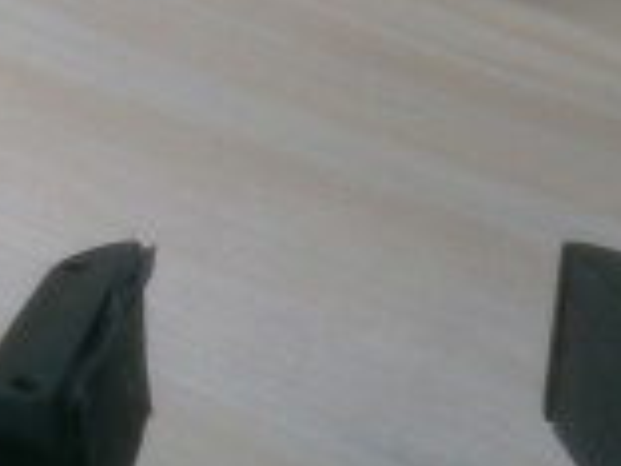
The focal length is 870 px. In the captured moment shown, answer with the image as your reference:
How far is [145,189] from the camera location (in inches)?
6.68

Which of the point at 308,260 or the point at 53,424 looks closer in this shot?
the point at 53,424

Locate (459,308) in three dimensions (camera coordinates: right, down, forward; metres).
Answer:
(0.026, 0.013, 0.154)

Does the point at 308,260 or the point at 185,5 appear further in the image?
the point at 185,5

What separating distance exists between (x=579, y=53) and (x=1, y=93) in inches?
4.74

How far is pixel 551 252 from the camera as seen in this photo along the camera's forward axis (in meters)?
0.157

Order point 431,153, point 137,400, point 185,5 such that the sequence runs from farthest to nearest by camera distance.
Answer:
point 185,5 > point 431,153 > point 137,400

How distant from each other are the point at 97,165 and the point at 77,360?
0.340 feet

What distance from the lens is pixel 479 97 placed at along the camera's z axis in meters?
0.174

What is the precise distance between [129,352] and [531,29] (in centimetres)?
12.5

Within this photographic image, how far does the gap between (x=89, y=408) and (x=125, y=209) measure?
99 millimetres

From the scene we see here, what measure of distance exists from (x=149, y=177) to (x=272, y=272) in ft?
0.108

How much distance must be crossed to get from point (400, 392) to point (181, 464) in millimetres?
39

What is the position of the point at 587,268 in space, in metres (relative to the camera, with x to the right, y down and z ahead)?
(0.029, 0.004, 0.093)

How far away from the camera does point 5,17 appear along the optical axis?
19.3 cm

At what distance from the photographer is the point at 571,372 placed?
0.097 metres

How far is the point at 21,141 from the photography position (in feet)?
0.581

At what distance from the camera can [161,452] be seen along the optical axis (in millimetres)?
145

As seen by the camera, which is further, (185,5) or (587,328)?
(185,5)

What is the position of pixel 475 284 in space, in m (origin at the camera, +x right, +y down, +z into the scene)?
(0.029, 0.009, 0.156)

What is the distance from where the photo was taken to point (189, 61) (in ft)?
0.602

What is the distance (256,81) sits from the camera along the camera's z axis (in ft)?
0.590

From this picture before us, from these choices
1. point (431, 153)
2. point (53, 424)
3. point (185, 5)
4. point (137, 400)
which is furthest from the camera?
point (185, 5)
